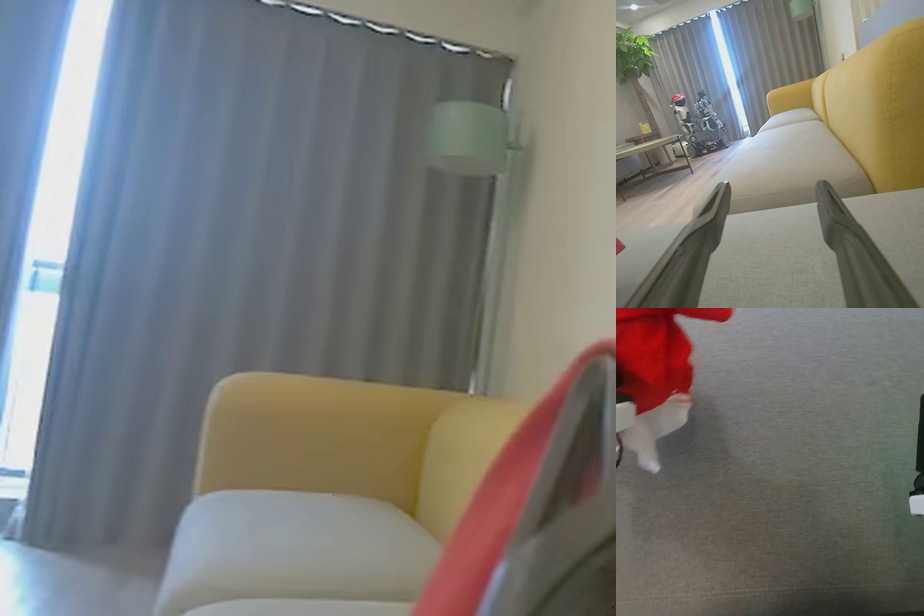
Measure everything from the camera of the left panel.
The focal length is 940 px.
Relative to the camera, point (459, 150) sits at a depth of 329 cm.
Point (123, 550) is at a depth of 361 cm.
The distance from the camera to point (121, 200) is 380 cm.
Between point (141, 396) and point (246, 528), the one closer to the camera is point (246, 528).
